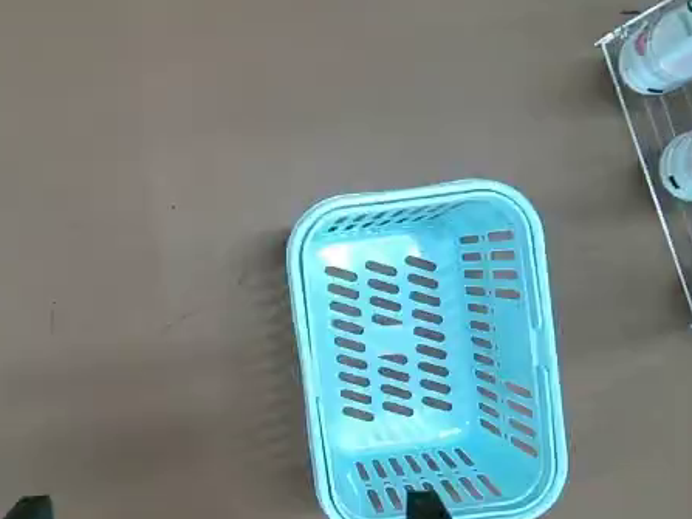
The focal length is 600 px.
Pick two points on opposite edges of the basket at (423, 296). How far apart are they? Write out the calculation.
Actual size ~ 19.7 cm
Opposite edges: (302, 376), (554, 345)
Size in pixels = sqrt((554 - 302)**2 + (376 - 345)**2) = 254 px
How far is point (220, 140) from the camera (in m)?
0.602
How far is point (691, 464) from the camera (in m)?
0.620
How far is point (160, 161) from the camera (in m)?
0.602
